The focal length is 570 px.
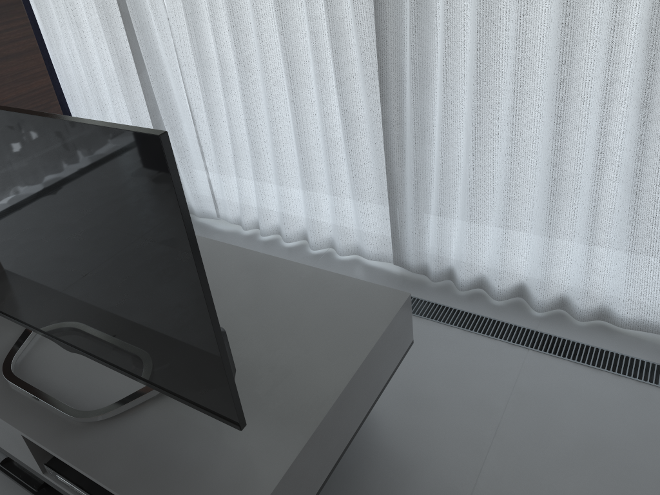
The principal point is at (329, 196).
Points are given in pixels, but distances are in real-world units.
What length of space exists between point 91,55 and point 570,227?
2554mm

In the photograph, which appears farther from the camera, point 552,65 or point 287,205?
point 287,205

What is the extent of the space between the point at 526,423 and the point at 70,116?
164 cm

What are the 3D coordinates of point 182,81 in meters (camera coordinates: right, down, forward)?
(-0.73, -0.57, 2.81)

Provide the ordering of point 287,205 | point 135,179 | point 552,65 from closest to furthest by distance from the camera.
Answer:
1. point 135,179
2. point 552,65
3. point 287,205

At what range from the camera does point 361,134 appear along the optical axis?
241 centimetres

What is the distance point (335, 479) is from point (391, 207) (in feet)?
3.65

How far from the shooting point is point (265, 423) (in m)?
1.36

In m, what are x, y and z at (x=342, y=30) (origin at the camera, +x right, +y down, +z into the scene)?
(0.05, -0.64, 2.21)

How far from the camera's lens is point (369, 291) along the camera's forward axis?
1.74 m

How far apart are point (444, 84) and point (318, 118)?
66 cm

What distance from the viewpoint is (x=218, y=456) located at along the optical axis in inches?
50.9

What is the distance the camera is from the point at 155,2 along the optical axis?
2.66 metres

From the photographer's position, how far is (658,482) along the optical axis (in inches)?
64.6

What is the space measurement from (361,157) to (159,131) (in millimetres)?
1591

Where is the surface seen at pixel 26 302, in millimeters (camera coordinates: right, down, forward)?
(-830, 289, 1555)

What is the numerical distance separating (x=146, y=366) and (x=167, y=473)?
240mm

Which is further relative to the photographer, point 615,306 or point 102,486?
point 615,306

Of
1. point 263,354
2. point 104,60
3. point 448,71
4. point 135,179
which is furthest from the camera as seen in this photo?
point 104,60

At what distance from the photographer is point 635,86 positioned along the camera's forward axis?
1.75 m

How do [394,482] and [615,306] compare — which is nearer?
[394,482]

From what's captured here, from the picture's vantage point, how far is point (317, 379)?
1.46m

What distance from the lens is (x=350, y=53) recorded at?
2259mm
